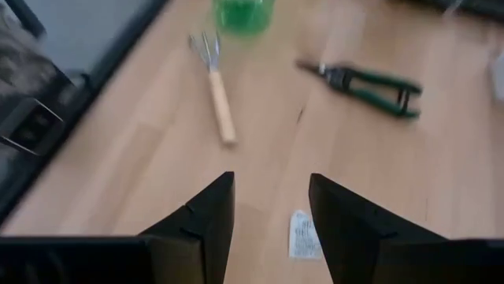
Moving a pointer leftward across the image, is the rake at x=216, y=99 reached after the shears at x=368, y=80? yes
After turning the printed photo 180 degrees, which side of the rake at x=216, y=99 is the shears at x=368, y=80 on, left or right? left
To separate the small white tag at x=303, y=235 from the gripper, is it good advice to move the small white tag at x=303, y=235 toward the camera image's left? no
